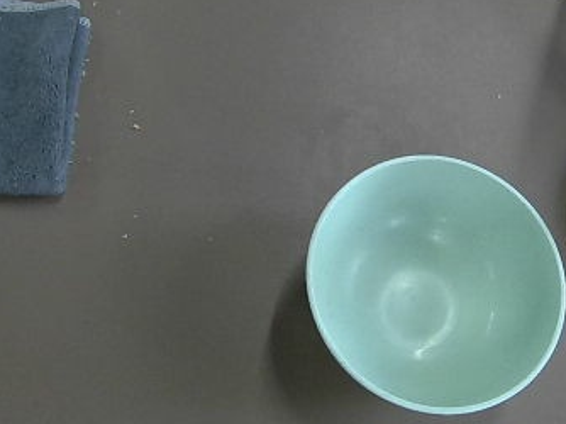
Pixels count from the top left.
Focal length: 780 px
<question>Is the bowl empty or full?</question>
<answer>The bowl is empty.</answer>
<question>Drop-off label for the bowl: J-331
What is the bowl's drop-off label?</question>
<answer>J-331</answer>
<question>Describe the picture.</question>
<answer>A pale green bowl and a folded blue-grey cloth sit on a dark grey-brown surface with a few small crumbs.</answer>
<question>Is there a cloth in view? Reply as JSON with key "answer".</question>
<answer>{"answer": "yes"}</answer>
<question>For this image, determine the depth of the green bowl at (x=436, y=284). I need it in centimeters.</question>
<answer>43.6 cm</answer>
